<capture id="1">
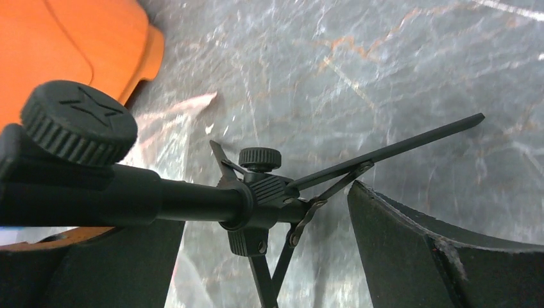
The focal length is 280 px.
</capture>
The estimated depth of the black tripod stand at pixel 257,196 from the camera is 12.2 cm.
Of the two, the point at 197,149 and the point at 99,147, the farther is the point at 197,149.
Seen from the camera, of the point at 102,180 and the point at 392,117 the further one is the point at 392,117.
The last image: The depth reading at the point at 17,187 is 6.2 cm.
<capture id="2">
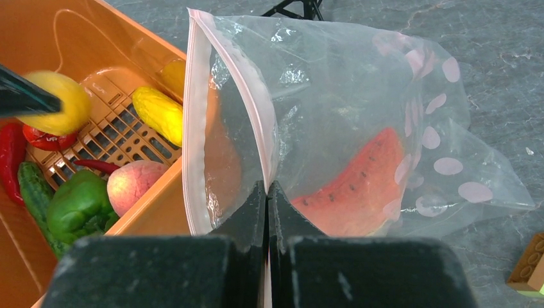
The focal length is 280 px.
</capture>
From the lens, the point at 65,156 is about 40.2 cm away.
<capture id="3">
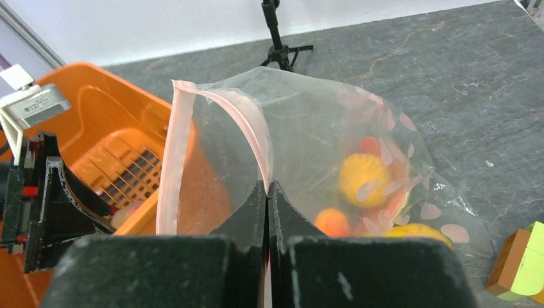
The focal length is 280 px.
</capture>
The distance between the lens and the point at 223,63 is 64.1 cm.
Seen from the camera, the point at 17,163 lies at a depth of 23.6 cm.
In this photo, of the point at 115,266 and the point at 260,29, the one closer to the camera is the point at 115,266.
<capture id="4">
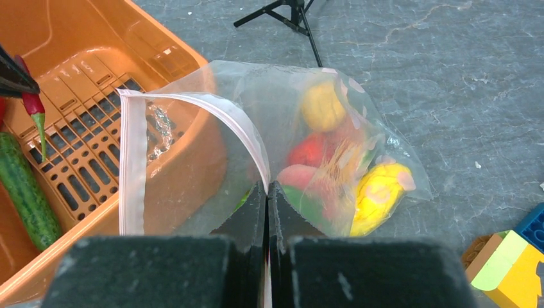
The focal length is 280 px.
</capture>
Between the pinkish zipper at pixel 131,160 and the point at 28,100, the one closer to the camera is the pinkish zipper at pixel 131,160.
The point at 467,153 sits 37.0 cm from the camera.
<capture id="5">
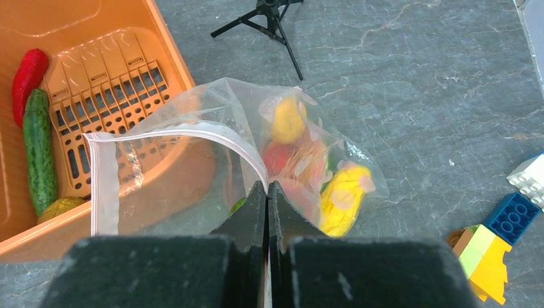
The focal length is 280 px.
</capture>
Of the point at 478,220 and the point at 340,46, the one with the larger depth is the point at 340,46.
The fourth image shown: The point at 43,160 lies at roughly 37.4 cm from the camera.
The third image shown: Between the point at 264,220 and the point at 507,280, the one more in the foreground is the point at 264,220.
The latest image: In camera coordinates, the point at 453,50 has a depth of 46.4 cm.
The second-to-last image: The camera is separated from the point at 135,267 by 3.2 cm.
